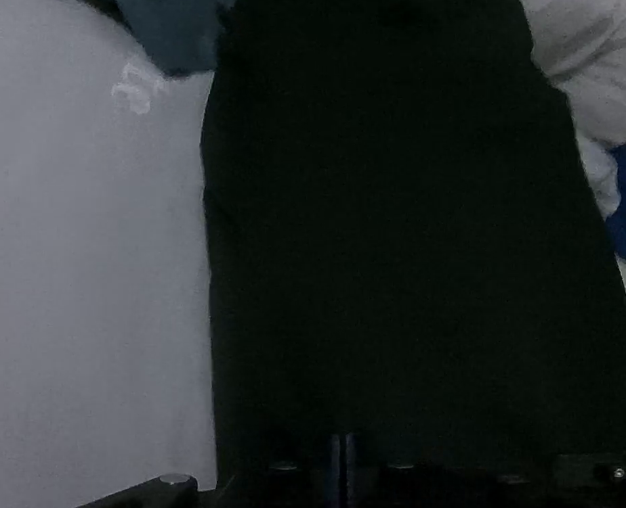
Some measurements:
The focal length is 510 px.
Is the distance from the camera to point <618, 0> smaller than the distance from the camera to point <212, 231>? no
closest to cam between point <78, 1> and point <69, 187>? It's point <69, 187>.
i need the depth for point <64, 44> Around 16.6 cm.
What depth does the camera see point <76, 36> at? Roughly 17.2 cm from the viewpoint.
What's the z-distance of point <618, 8> from the camera? Somewhere near 84.3 cm.
